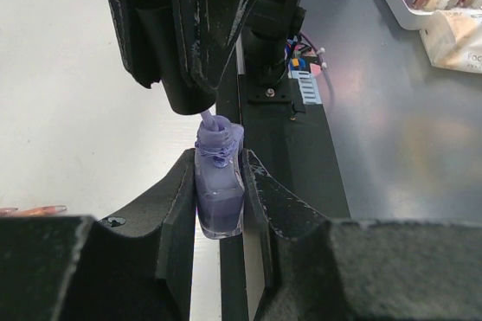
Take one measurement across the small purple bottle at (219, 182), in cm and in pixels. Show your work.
Actual span ≈ 4.6 cm
Edges: (218, 116), (220, 238)
Span in the image = √((220 − 218)² + (238 − 116)²) = 122 px
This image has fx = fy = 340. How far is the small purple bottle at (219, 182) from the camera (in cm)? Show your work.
Depth = focal length × actual span / span in the image = 340 × 4.6 / 122 = 12.8 cm
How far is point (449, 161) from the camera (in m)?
0.49
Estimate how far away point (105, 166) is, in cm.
44.9
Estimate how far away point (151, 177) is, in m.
0.45
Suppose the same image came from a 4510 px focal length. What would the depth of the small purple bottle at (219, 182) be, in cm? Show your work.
Depth = focal length × actual span / span in the image = 4510 × 4.6 / 122 = 170.0 cm
